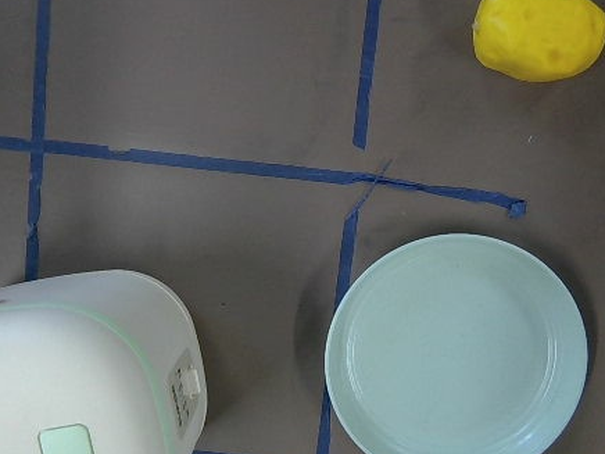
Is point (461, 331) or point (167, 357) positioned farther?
point (461, 331)

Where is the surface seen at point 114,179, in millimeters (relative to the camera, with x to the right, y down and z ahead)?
(-145, -36, 505)

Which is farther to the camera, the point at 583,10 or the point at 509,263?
the point at 509,263

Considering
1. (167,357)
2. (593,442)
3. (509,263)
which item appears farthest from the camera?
(593,442)

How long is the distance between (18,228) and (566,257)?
0.429 meters

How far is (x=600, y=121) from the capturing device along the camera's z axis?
0.474 meters

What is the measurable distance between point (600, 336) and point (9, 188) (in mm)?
478

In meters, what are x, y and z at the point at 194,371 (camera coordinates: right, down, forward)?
(-0.074, 0.099, 0.444)

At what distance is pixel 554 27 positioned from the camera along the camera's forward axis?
0.417 metres

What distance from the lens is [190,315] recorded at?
1.687 ft

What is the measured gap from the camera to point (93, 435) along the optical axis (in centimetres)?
33.6

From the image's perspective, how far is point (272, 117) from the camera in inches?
19.31

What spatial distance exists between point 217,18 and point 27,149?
0.582 ft

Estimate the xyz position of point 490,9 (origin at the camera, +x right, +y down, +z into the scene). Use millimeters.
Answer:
(126, -146, 427)

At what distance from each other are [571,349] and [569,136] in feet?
0.532

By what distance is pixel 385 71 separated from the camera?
480 mm

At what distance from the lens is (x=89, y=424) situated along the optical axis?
1.099 feet

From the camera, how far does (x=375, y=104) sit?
484mm

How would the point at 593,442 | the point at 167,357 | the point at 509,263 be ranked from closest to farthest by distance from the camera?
the point at 167,357 < the point at 509,263 < the point at 593,442

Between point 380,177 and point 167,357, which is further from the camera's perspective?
point 380,177

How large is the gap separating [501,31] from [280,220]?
209mm

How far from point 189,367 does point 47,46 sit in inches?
10.34

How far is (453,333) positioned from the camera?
493 millimetres
